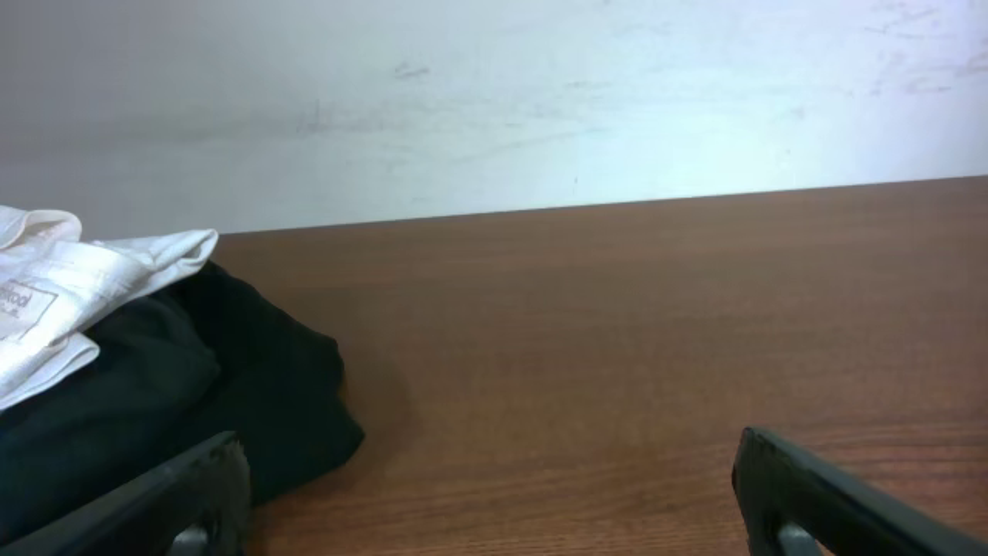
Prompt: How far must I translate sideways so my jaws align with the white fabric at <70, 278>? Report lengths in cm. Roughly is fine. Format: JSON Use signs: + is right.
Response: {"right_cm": -21}

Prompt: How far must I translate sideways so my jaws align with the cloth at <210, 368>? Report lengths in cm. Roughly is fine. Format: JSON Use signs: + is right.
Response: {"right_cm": -15}

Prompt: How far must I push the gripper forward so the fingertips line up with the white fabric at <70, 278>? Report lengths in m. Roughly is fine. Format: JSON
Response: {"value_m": 0.15}

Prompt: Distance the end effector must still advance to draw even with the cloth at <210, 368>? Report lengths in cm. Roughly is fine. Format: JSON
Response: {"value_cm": 15}

